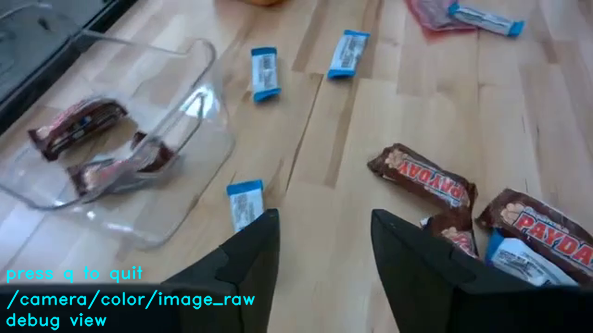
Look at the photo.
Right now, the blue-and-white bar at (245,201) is 16.8 cm from the gripper tips.
